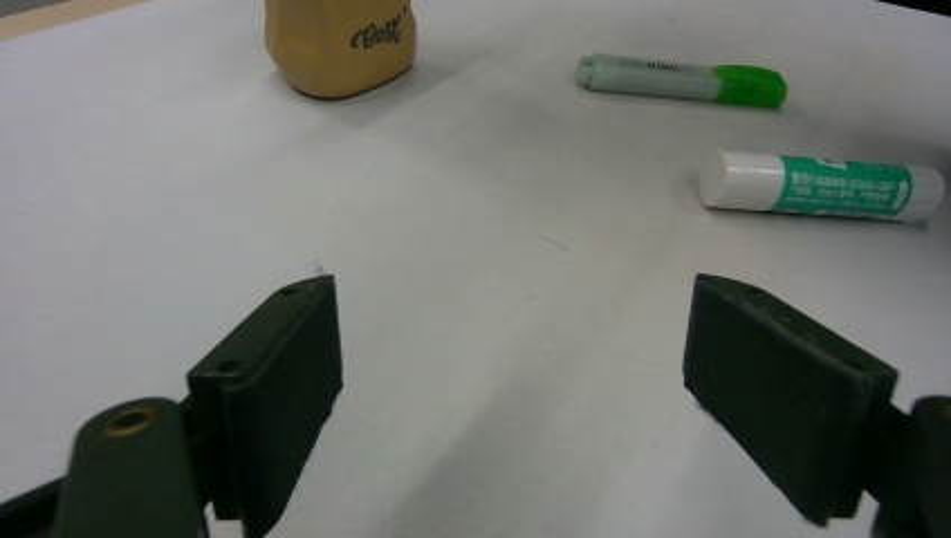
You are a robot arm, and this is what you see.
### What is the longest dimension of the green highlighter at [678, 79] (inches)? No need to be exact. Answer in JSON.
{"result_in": 5}

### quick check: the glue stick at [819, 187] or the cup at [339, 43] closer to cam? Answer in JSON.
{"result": "glue stick"}

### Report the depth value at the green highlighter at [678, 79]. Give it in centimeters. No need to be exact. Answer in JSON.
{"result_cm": 28}

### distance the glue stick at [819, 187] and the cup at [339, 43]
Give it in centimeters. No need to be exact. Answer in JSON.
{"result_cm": 23}

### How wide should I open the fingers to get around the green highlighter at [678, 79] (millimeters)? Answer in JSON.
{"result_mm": 21}

